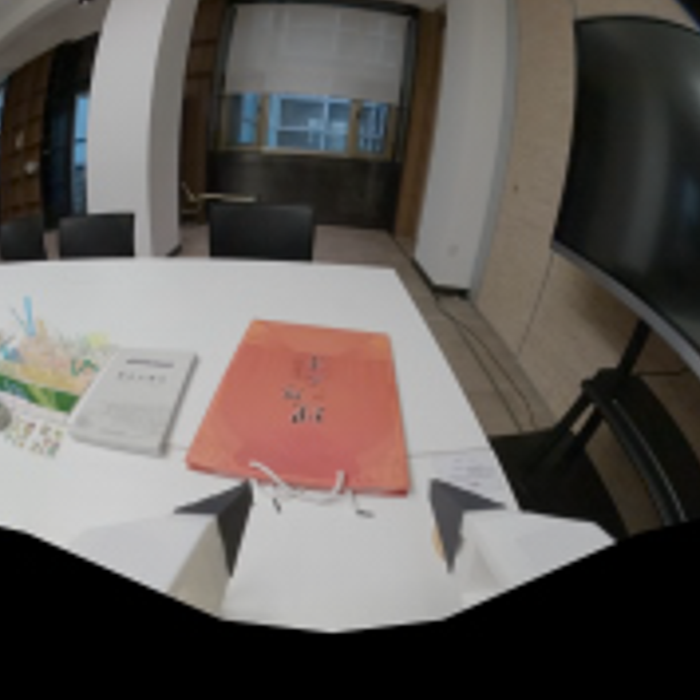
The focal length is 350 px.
camera range to the desk seen at x=187, y=302: 77 centimetres.
the spot at pixel x=298, y=306 distance from viewpoint: 82 centimetres.
depth margin the spot at pixel x=437, y=191 over the spot at pixel x=247, y=243: 119 centimetres.
nearest to cam (the spot at pixel x=433, y=259|the spot at pixel x=369, y=270): The spot at pixel x=369, y=270.
the spot at pixel x=361, y=298 observed depth: 90 centimetres.
